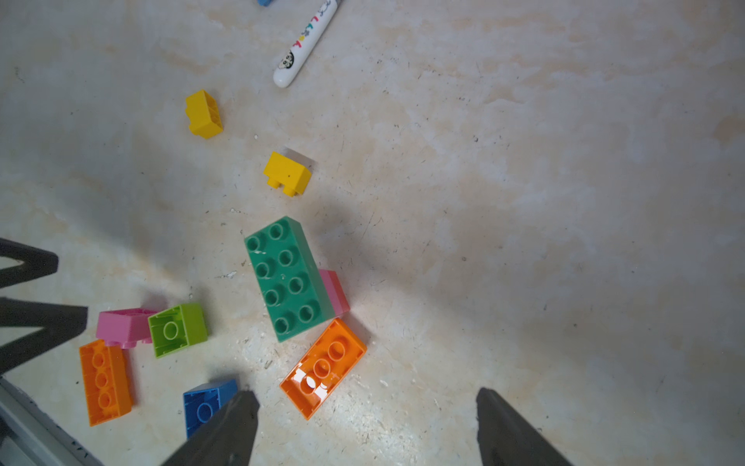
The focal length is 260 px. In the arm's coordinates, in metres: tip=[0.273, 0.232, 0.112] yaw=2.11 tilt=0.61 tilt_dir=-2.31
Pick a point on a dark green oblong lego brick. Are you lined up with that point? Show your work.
Dark green oblong lego brick: pixel (288, 277)
Going straight down, the gripper lands at: (395, 339)
Gap right in the image ≈ -0.058 m
Gap up in the image ≈ 0.042 m
Image right, in the arm's axes = (cos(yaw), sin(yaw)) = (cos(2.11), sin(2.11)) = (-0.513, 0.858)
Image up, in the arm's axes = (-sin(yaw), cos(yaw)) = (-0.858, -0.513)
Move = gap right × image right + gap up × image up = -0.058 × (-0.513, 0.858) + 0.042 × (-0.858, -0.513) = (-0.006, -0.071) m
Target = tip + move = (0.273, 0.232) + (-0.006, -0.071) = (0.267, 0.161) m
Distance to move = √((-0.006)² + (-0.071)²) = 0.071 m
Lined up (within 0.02 m)? 0.071 ≥ 0.02, so no
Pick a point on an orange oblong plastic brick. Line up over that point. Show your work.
Orange oblong plastic brick: pixel (337, 350)
Going straight down, the gripper lands at: (395, 339)
Gap right in the image ≈ -0.041 m
Gap up in the image ≈ -0.007 m
Image right, in the arm's axes = (cos(yaw), sin(yaw)) = (cos(2.11), sin(2.11)) = (-0.513, 0.858)
Image up, in the arm's axes = (-sin(yaw), cos(yaw)) = (-0.858, -0.513)
Move = gap right × image right + gap up × image up = -0.041 × (-0.513, 0.858) + (-0.007) × (-0.858, -0.513) = (0.027, -0.032) m
Target = tip + move = (0.273, 0.232) + (0.027, -0.032) = (0.300, 0.200) m
Distance to move = √(0.027² + (-0.032)²) = 0.042 m
Lined up before the move (within 0.02 m)? 0.042 ≥ 0.02, so no
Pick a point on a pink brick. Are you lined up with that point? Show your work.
Pink brick: pixel (122, 329)
Going straight down, the gripper lands at: (395, 339)
Gap right in the image ≈ -0.207 m
Gap up in the image ≈ 0.005 m
Image right, in the arm's axes = (cos(yaw), sin(yaw)) = (cos(2.11), sin(2.11)) = (-0.513, 0.858)
Image up, in the arm's axes = (-sin(yaw), cos(yaw)) = (-0.858, -0.513)
Move = gap right × image right + gap up × image up = -0.207 × (-0.513, 0.858) + 0.005 × (-0.858, -0.513) = (0.102, -0.180) m
Target = tip + move = (0.273, 0.232) + (0.102, -0.180) = (0.375, 0.052) m
Distance to move = √(0.102² + (-0.180)²) = 0.207 m
Lined up (within 0.02 m)? 0.207 ≥ 0.02, so no
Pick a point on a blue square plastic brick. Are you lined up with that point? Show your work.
Blue square plastic brick: pixel (205, 399)
Going straight down, the gripper lands at: (395, 339)
Gap right in the image ≈ -0.146 m
Gap up in the image ≈ -0.045 m
Image right, in the arm's axes = (cos(yaw), sin(yaw)) = (cos(2.11), sin(2.11)) = (-0.513, 0.858)
Image up, in the arm's axes = (-sin(yaw), cos(yaw)) = (-0.858, -0.513)
Move = gap right × image right + gap up × image up = -0.146 × (-0.513, 0.858) + (-0.045) × (-0.858, -0.513) = (0.114, -0.102) m
Target = tip + move = (0.273, 0.232) + (0.114, -0.102) = (0.387, 0.130) m
Distance to move = √(0.114² + (-0.102)²) = 0.153 m
Lined up (within 0.02 m)? 0.153 ≥ 0.02, so no
